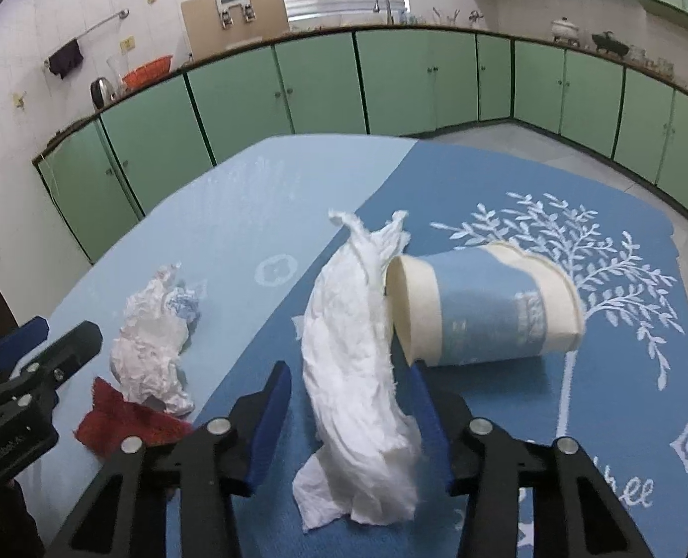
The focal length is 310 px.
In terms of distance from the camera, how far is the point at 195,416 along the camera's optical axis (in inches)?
5.41

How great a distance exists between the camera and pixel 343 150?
1.171ft

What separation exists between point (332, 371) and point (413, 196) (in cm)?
19.1

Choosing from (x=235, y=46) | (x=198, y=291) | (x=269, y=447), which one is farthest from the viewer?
(x=235, y=46)

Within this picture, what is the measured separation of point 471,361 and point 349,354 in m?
0.05

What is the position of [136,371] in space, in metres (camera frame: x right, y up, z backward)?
(-0.102, -0.044, -0.119)

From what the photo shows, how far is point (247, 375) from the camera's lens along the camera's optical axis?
153 millimetres

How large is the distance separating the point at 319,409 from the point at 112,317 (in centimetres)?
22.3

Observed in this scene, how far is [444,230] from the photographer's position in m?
0.21

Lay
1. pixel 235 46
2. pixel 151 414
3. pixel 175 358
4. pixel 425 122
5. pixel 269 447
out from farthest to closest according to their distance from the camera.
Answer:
pixel 425 122 > pixel 235 46 > pixel 175 358 > pixel 151 414 > pixel 269 447

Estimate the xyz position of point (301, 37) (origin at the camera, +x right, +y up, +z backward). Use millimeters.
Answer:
(-212, 1188, -1138)

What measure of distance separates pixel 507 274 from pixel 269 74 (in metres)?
1.53

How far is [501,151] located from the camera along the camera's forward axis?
152.2 centimetres

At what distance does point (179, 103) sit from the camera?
42.44 inches

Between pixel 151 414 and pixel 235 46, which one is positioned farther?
pixel 235 46

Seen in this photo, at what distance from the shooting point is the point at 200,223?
28.8 cm

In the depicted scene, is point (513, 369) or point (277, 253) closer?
point (513, 369)

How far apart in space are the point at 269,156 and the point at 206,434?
0.39 metres

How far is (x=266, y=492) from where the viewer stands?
10.5cm

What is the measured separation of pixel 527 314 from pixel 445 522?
0.09 m

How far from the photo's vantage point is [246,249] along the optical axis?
0.24 m

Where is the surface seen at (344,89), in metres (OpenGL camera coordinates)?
(-0.004, 1.011, -1.398)

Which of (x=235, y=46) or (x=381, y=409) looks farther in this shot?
(x=235, y=46)
